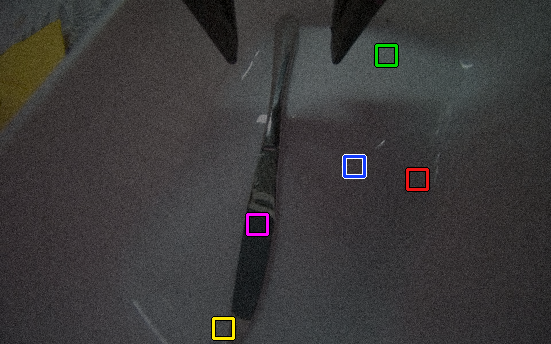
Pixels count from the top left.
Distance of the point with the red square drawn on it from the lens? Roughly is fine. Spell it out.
ten centimetres
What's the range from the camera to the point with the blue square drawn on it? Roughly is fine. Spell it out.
eleven centimetres
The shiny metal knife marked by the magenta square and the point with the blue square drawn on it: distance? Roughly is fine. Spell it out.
six centimetres
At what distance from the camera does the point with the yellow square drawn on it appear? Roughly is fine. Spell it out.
nine centimetres
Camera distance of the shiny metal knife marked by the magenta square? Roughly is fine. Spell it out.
ten centimetres
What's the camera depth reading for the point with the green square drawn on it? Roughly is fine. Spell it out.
twelve centimetres
